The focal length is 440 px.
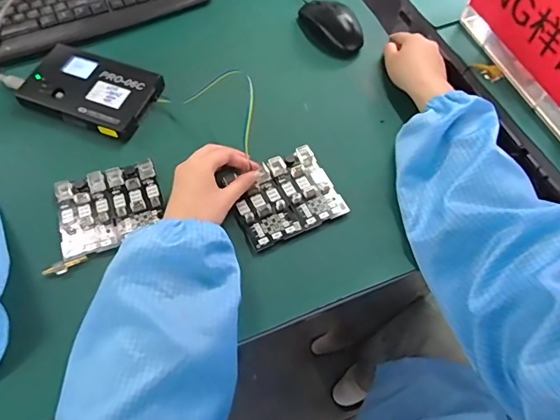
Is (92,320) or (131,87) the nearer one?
(92,320)

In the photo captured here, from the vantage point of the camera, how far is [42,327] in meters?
0.422

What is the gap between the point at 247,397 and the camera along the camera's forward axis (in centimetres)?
112.2

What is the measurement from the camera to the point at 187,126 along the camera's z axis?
21.55 inches

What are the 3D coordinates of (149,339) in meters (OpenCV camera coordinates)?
(-0.110, 0.108, 0.367)

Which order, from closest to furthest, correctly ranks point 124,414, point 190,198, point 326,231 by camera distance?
point 124,414 < point 190,198 < point 326,231

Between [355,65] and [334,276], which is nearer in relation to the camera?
[334,276]

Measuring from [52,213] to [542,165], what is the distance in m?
0.607

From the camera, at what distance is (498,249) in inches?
16.46

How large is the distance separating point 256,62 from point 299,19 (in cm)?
9.9

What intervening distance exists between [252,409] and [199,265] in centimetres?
83.5

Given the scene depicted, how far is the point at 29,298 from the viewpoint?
1.419 feet

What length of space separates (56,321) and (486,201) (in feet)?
1.430

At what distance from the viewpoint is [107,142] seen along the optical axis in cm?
51.6

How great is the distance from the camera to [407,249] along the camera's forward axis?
0.474 meters

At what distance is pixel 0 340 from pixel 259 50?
47.0cm

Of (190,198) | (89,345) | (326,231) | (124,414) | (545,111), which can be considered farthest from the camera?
(545,111)

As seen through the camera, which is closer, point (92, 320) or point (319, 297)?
point (92, 320)

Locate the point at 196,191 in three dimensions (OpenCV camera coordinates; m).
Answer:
(-0.086, -0.019, 0.444)

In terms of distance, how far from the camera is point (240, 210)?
488 millimetres

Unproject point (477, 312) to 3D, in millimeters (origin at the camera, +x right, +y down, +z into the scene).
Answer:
(180, 93, 415)

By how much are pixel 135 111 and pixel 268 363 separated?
2.634 ft

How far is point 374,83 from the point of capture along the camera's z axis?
590mm
